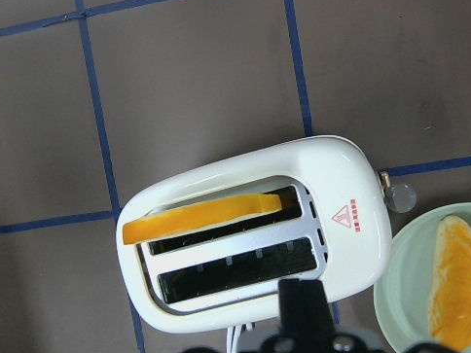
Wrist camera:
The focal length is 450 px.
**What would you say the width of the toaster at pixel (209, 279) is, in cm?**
13.1

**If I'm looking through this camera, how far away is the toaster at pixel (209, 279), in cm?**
39.7

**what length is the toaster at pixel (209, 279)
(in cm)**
22.0

